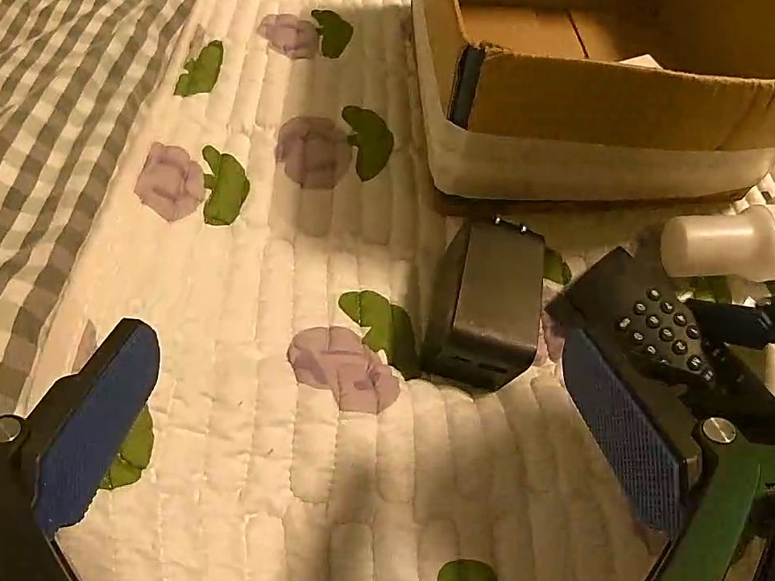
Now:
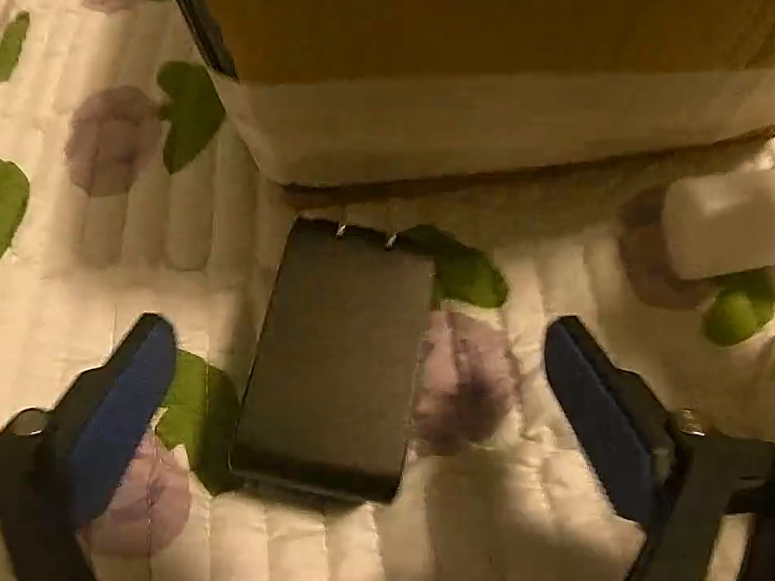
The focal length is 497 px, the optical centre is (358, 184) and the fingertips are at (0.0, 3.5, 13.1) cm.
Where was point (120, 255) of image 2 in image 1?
[329, 229]
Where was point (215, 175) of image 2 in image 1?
[392, 185]
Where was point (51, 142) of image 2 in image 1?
[260, 146]
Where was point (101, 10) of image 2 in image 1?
[285, 55]
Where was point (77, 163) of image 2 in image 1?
[288, 164]
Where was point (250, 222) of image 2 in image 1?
[415, 219]
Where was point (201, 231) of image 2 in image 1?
[384, 220]
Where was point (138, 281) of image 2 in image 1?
[343, 248]
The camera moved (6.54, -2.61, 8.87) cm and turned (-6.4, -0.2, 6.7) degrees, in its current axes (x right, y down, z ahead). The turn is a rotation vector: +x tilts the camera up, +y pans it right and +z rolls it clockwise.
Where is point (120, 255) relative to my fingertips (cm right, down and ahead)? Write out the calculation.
Match in image 1: (329, 229)
Lens distortion: too large to triangulate
Depth by eye ~ 14.6 cm
Right of the camera ~ -7.7 cm
Down from the camera ~ 2.3 cm
Offset = (right, down, depth) - fingertips = (-7.7, 2.3, 14.6) - (0.0, 3.5, 13.1) = (-7.7, -1.2, 1.5) cm
Would the fingertips close on that exact spot? no
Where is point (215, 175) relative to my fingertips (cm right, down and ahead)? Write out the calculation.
Match in image 1: (392, 185)
Lens distortion: small
Corrected for the turn = (392, 185) rotated by (6.4, 0.2, -6.7) degrees = (391, 125)
Shift in x = 391 - 215 = 176 px
Pixels from centre = 391 - 358 = 33 px
Depth = (focal length * move right - pixels from centre * move ahead) / shift = (497 * 6.54 - 33 * 8.87) / 176 = (3250.38 - 292.71) / 176 = 2957.67 / 176 = 16.8 cm
Right of the camera ~ -5.0 cm
Down from the camera ~ -0.3 cm
Offset = (right, down, depth) - fingertips = (-5.0, -0.3, 16.8) - (0.0, 3.5, 13.1) = (-5.0, -3.8, 3.7) cm
Would the fingertips close on that exact spot? no
